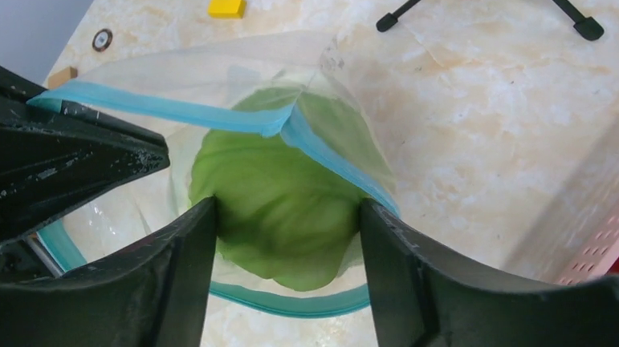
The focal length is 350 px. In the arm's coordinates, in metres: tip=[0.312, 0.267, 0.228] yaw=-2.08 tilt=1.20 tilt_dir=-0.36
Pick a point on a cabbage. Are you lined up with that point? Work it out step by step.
Cabbage: pixel (280, 203)
Where the gripper would land if lowered straight down: (290, 204)
Error right in the image ≈ 0.002 m
Error up in the image ≈ -0.002 m
Image right, in the arm's axes = (cos(yaw), sin(yaw)) = (cos(-2.08), sin(-2.08)) = (-0.487, -0.873)
Image up, in the arm's axes = (-sin(yaw), cos(yaw)) = (0.873, -0.487)
Move = error right × image right + error up × image up = 0.002 × (-0.487, -0.873) + (-0.002) × (0.873, -0.487) = (-0.003, -0.001) m
New position = tip + move = (0.312, 0.267) + (-0.003, -0.001) = (0.309, 0.266) m
Distance to move = √((-0.003)² + (-0.001)²) = 0.003 m
Lined up (within 0.02 m)? 0.003 < 0.02, so yes
